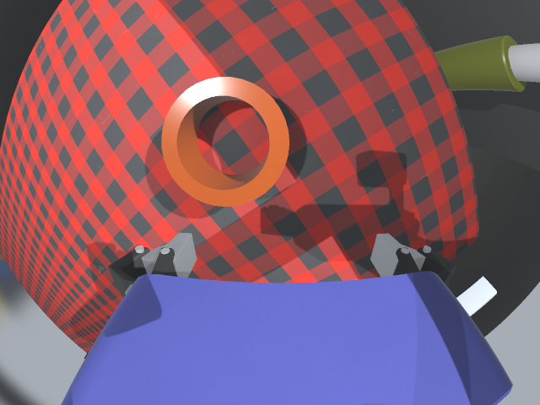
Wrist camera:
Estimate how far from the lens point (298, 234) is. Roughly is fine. about 24 cm
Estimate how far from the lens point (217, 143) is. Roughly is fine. about 21 cm
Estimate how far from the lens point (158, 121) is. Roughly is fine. about 20 cm
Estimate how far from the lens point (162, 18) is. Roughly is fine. about 15 cm
